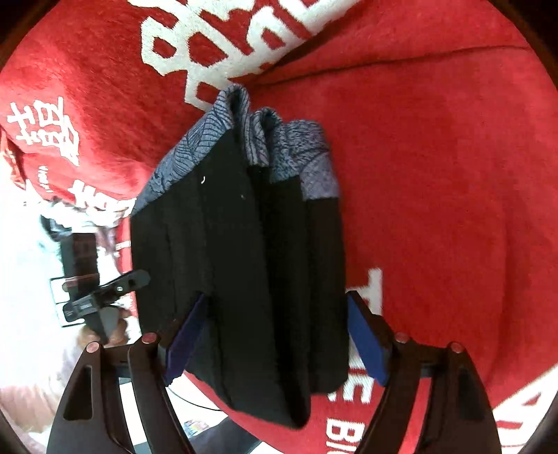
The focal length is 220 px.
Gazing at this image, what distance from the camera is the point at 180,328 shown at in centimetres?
8.5

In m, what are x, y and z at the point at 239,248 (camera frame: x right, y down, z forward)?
(-0.019, 0.006, 0.118)

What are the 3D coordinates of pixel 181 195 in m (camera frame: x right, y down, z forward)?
(-0.078, -0.036, 0.167)

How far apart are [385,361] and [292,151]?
116mm

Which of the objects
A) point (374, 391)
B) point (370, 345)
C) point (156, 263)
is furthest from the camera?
point (156, 263)

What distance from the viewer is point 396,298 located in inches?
3.94

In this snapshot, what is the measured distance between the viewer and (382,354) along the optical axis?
0.212 feet

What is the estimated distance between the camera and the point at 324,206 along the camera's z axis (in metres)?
0.119

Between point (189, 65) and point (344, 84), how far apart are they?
0.121 meters

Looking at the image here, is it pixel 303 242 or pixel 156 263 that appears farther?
pixel 156 263

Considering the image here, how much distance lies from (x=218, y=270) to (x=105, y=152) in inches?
11.91

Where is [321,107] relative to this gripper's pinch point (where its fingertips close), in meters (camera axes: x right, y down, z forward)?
(0.033, -0.129, 0.000)

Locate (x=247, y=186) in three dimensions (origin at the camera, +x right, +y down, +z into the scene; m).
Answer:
(-0.014, -0.028, 0.112)

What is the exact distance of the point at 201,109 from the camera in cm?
17.6

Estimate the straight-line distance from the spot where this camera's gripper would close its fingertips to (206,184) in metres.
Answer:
0.085

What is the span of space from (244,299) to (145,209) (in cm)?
19.7

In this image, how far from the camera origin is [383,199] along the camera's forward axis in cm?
10.8

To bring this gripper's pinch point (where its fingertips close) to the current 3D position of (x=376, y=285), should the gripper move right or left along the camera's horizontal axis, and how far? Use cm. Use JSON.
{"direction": "right", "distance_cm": 5.6}

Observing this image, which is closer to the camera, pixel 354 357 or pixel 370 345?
pixel 370 345

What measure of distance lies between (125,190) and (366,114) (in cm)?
58.6

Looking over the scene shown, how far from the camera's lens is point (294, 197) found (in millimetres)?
117

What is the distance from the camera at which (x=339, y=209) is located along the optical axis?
0.122 meters

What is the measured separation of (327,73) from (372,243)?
0.421ft

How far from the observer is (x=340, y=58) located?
10.7 centimetres

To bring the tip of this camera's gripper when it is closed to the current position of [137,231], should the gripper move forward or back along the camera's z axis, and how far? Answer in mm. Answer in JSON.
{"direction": "forward", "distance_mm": 122}

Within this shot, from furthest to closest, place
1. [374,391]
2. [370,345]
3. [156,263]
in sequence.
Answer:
1. [156,263]
2. [374,391]
3. [370,345]
